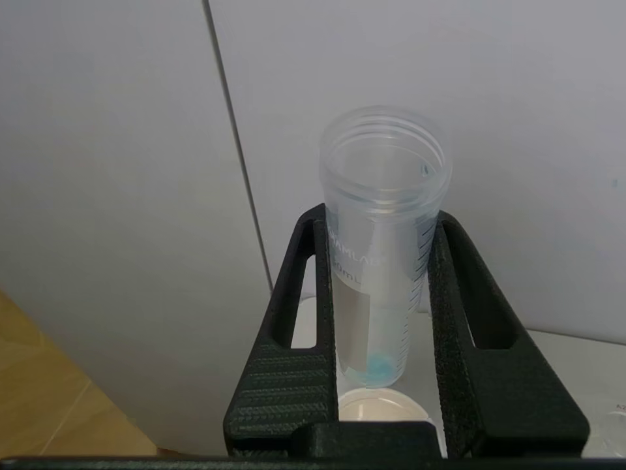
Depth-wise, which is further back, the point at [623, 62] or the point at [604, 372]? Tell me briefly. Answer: I'd go with the point at [604, 372].
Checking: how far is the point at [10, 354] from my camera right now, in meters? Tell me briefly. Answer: The point at [10, 354] sits about 1.403 metres away.
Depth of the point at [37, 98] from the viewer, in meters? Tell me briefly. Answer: The depth is 0.349 metres.
